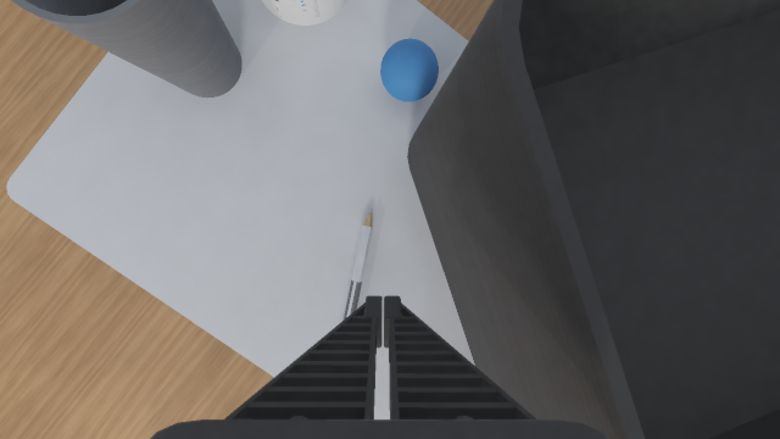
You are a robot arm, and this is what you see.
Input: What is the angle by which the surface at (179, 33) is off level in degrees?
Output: 85
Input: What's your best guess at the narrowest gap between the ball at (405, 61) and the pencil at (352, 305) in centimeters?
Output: 7.8
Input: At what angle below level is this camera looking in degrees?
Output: 86
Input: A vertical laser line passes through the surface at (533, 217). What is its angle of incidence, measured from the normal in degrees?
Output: 90
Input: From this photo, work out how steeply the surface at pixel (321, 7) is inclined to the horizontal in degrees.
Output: 86
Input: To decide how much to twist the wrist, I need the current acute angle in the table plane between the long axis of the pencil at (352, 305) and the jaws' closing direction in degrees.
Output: 79
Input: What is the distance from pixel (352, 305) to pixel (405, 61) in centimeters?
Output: 16.8
